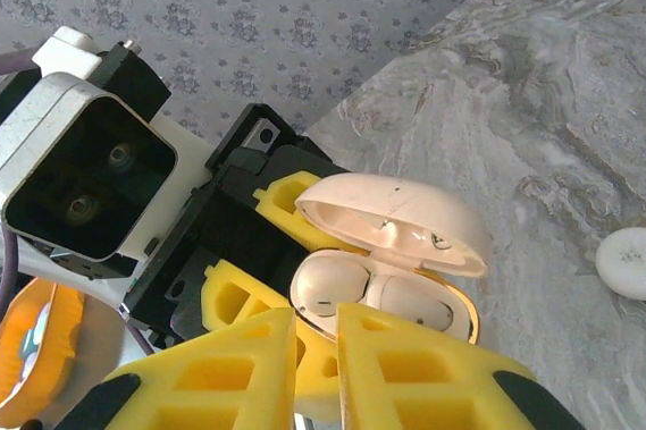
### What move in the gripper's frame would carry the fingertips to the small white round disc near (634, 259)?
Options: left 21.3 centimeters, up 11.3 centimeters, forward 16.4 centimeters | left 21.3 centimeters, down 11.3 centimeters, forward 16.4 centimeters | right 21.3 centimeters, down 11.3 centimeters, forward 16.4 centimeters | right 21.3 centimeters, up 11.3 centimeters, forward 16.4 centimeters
right 21.3 centimeters, down 11.3 centimeters, forward 16.4 centimeters

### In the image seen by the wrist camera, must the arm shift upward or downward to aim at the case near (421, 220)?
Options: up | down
up

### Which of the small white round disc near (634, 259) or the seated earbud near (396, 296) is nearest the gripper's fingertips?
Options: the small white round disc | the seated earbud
the seated earbud

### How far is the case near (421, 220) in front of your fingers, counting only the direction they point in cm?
0.8 centimeters

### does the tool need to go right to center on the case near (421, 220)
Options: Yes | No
Yes

